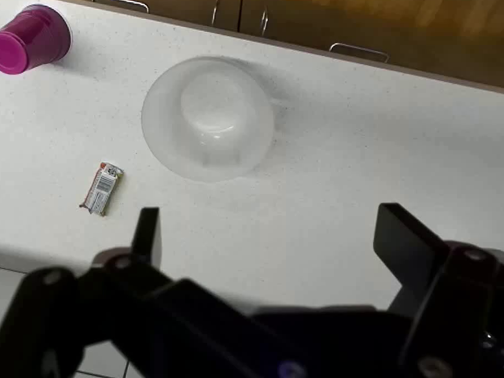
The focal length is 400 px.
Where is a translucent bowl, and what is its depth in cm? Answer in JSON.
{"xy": [207, 116], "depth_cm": 68.2}
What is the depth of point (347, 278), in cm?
84.2
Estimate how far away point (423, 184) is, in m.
0.704
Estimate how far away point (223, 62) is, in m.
0.549
